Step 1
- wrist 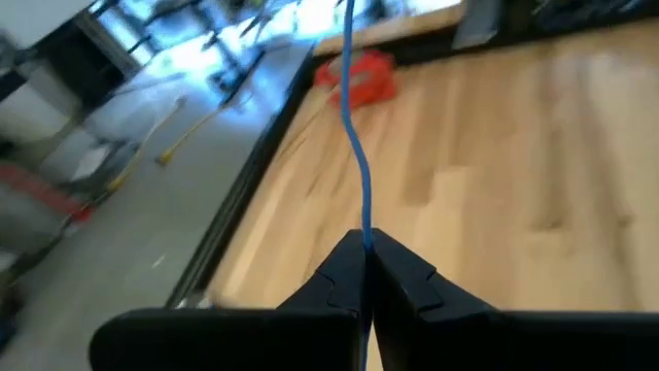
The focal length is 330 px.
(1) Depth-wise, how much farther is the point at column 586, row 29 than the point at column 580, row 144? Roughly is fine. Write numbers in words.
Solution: eighty-eight millimetres
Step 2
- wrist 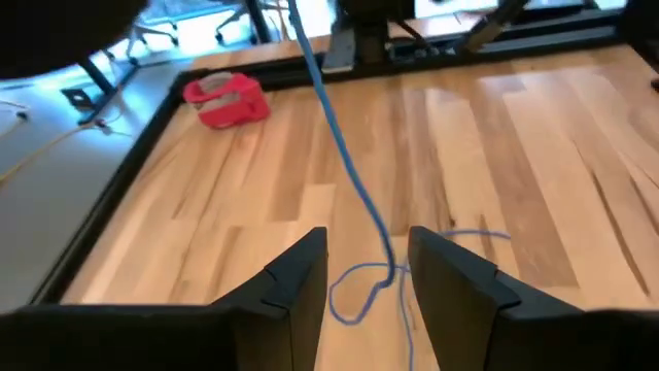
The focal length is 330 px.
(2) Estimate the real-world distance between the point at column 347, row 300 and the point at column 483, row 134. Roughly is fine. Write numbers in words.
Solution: two hundred sixty-five millimetres
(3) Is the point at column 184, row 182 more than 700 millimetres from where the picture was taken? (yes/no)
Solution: no
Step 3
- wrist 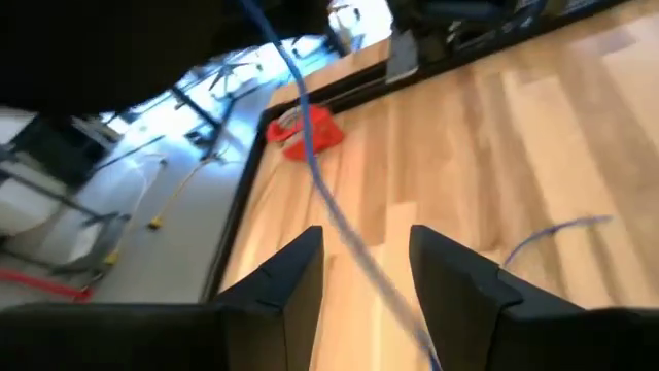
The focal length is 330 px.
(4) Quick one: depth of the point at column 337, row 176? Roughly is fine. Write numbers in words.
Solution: five hundred thirteen millimetres
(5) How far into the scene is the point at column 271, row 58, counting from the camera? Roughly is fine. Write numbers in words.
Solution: three thousand three hundred ninety millimetres
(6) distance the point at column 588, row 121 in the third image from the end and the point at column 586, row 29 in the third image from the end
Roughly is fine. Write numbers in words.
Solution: one hundred sixty-seven millimetres
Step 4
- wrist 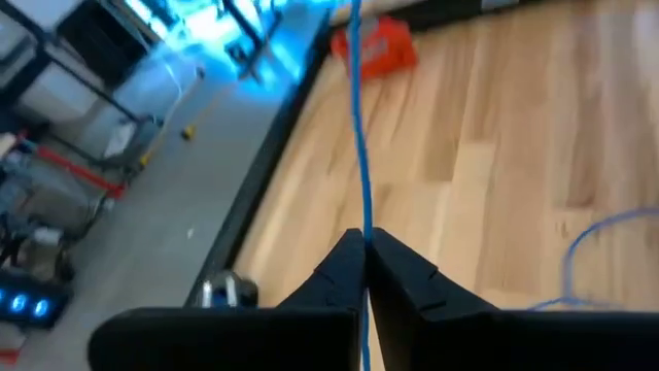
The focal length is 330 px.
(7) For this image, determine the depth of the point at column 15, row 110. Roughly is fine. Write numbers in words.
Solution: two thousand five hundred millimetres
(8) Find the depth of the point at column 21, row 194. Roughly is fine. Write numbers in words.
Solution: two thousand six hundred fifteen millimetres
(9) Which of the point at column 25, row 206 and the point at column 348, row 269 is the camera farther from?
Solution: the point at column 25, row 206
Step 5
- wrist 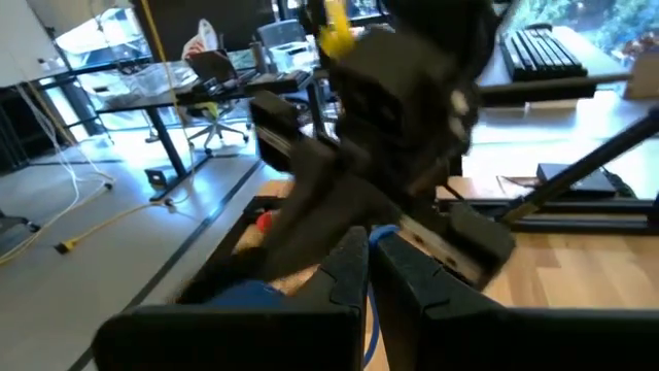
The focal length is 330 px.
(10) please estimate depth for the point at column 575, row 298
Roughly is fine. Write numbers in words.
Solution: four hundred forty-one millimetres
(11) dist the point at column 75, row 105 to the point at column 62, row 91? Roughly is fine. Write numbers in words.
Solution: one hundred eighty-seven millimetres
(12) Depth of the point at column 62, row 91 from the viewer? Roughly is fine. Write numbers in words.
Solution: three thousand nine hundred thirty-eight millimetres
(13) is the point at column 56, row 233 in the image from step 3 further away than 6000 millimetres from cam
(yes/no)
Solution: no
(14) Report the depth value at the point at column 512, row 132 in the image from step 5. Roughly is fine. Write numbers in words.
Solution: two thousand five hundred thirty-two millimetres
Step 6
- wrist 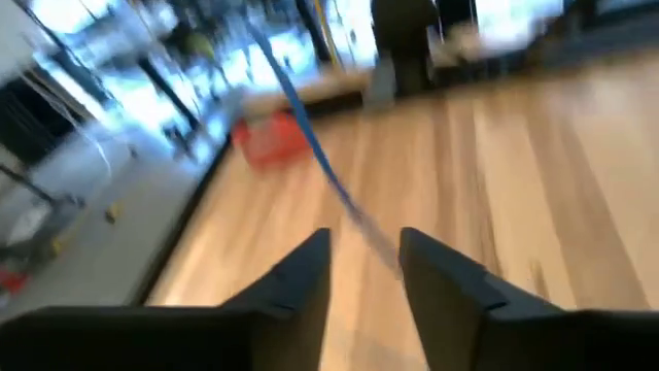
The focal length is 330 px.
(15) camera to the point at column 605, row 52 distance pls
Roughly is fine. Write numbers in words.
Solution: four hundred ten millimetres
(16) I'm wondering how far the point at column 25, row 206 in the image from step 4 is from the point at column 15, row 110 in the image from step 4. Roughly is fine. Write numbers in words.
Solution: seven hundred forty-eight millimetres
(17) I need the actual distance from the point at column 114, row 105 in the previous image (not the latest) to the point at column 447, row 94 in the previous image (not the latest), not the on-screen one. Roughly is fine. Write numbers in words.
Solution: two thousand seven hundred ten millimetres
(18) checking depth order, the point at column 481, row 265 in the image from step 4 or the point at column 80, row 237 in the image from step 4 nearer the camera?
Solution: the point at column 481, row 265 in the image from step 4
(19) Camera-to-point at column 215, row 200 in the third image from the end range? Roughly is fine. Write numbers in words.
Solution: two thousand sixty-six millimetres
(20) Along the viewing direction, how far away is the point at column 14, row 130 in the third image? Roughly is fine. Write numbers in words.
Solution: three thousand four hundred ninety-two millimetres
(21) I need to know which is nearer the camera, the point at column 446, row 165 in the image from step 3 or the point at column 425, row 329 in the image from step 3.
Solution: the point at column 425, row 329 in the image from step 3
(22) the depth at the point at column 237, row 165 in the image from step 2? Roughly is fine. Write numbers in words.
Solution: four hundred seventy-four millimetres
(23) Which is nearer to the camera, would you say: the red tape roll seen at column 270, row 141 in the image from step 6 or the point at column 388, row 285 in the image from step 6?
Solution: the point at column 388, row 285 in the image from step 6
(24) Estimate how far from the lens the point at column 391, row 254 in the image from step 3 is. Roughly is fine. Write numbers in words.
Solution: three hundred eighty-two millimetres
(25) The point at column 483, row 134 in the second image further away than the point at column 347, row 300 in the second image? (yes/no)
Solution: yes
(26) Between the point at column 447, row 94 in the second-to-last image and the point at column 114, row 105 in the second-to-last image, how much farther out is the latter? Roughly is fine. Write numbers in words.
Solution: two thousand one hundred thirty-two millimetres
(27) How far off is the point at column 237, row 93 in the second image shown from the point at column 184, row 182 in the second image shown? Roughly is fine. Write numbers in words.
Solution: one hundred fifty-three millimetres
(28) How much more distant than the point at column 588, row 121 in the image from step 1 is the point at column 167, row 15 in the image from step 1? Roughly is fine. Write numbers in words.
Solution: one thousand nine hundred thirteen millimetres
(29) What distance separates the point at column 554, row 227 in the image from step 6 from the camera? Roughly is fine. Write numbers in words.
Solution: three hundred seven millimetres
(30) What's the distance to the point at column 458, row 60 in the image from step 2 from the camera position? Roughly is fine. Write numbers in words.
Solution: five hundred eight millimetres
